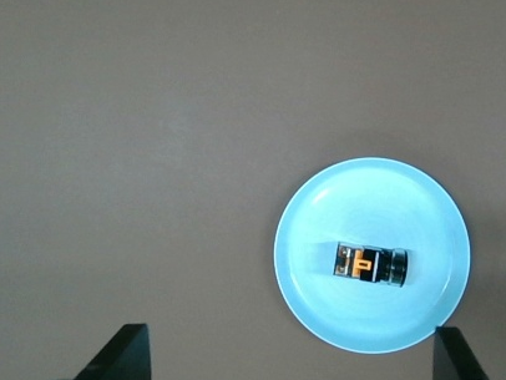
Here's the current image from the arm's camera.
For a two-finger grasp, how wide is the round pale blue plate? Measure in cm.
18.6

